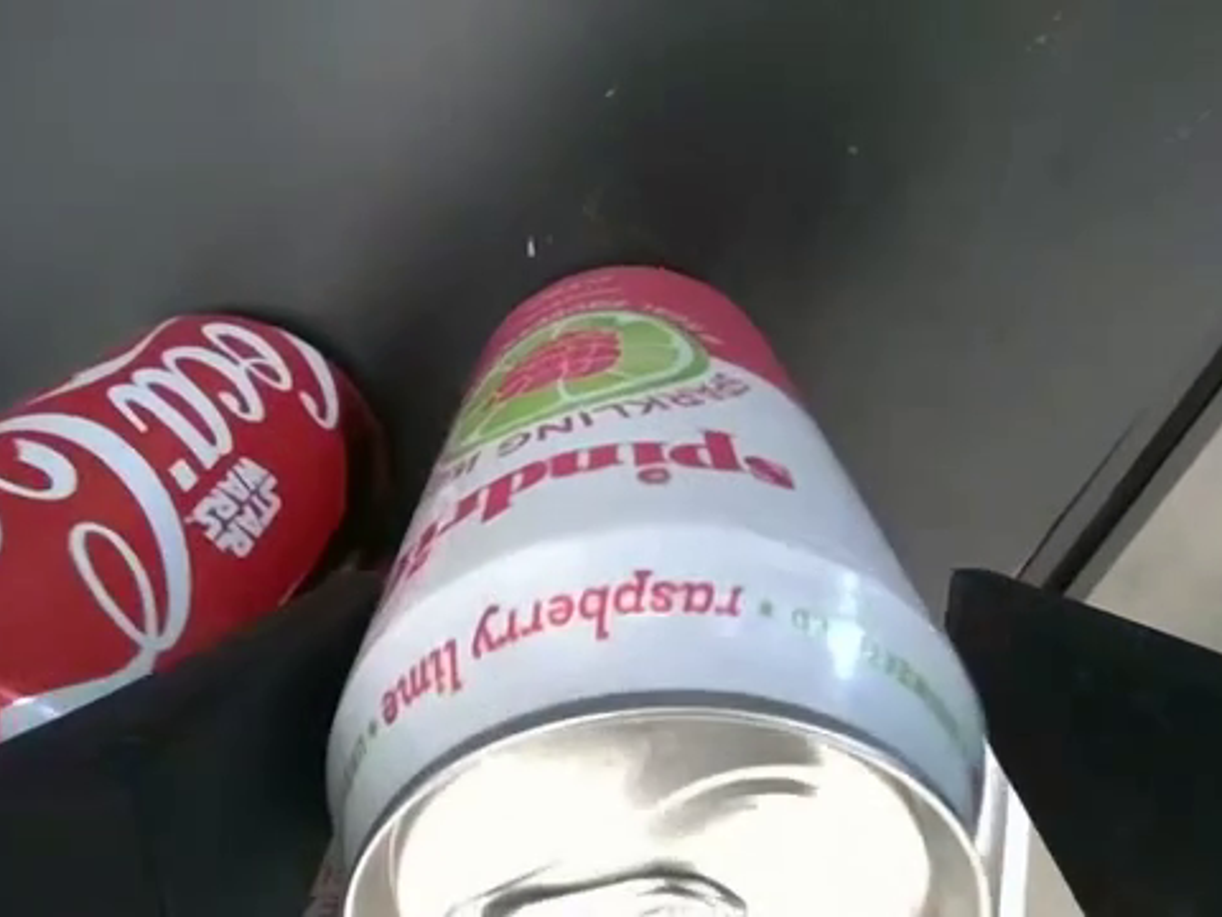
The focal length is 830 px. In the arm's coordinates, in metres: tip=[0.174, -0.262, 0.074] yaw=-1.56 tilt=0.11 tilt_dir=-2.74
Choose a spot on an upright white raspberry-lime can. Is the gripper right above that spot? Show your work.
Upright white raspberry-lime can: at (647, 612)
Going straight down, the gripper lands at: (666, 611)
Gap right in the picture ~ -0.007 m
Gap up in the picture ~ 0.025 m
Picture right, in the arm's axes = (cos(yaw), sin(yaw)) = (cos(-1.56), sin(-1.56)) = (0.011, -1.000)
Picture up, in the arm's axes = (-sin(yaw), cos(yaw)) = (1.000, 0.011)
Move = gap right * picture right + gap up * picture up = -0.007 * (0.011, -1.000) + 0.025 * (1.000, 0.011) = (0.025, 0.007) m
Goal = tip + move = (0.174, -0.262) + (0.025, 0.007) = (0.199, -0.255) m
Length of the move = sqrt(0.025**2 + 0.007**2) = 0.026 m
Lined up (within 0.02 m)? 0.026 >= 0.02, so no
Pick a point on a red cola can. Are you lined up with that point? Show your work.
Red cola can: at (52, 546)
Going straight down, the gripper lands at: (666, 611)
Gap right in the picture ~ -0.074 m
Gap up in the picture ~ 0.015 m
Picture right, in the arm's axes = (cos(yaw), sin(yaw)) = (cos(-1.56), sin(-1.56)) = (0.011, -1.000)
Picture up, in the arm's axes = (-sin(yaw), cos(yaw)) = (1.000, 0.011)
Move = gap right * picture right + gap up * picture up = -0.074 * (0.011, -1.000) + 0.015 * (1.000, 0.011) = (0.014, 0.074) m
Goal = tip + move = (0.174, -0.262) + (0.014, 0.074) = (0.188, -0.188) m
Length of the move = sqrt(0.014**2 + 0.074**2) = 0.075 m
Lined up (within 0.02 m)? 0.075 >= 0.02, so no
